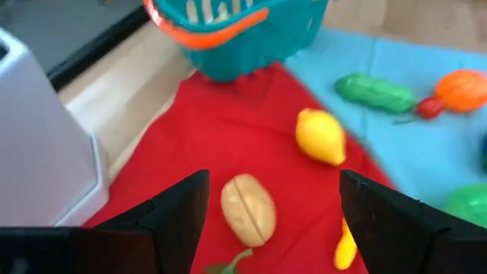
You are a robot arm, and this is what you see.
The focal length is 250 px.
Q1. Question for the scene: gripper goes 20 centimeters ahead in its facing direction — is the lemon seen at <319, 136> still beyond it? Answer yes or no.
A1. No.

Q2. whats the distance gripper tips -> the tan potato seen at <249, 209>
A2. 0.077 meters.

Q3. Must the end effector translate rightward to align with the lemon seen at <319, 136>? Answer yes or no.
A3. Yes.

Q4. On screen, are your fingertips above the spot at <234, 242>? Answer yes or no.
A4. Yes.

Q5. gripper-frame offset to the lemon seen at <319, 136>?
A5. 0.059 meters to the right, 0.021 meters down and 0.122 meters forward.

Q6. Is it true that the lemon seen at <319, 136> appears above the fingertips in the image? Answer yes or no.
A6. Yes.

